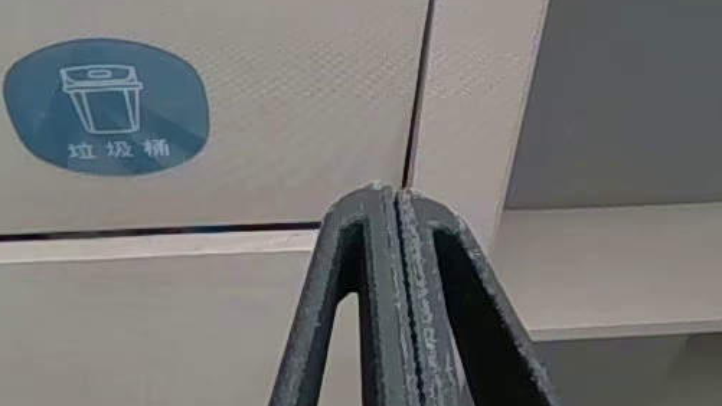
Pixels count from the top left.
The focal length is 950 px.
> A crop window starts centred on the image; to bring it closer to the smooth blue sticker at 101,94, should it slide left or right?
left
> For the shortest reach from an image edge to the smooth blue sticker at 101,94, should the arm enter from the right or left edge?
left
